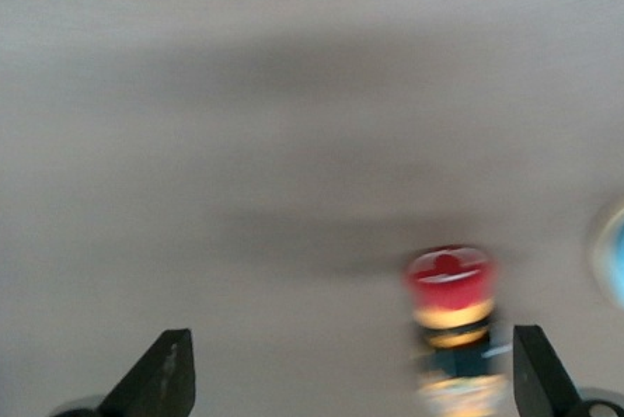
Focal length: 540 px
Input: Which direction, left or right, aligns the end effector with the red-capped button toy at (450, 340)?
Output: Right.
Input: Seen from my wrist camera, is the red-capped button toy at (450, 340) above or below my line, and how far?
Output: 43 mm down.
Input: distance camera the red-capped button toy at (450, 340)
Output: 250 mm.
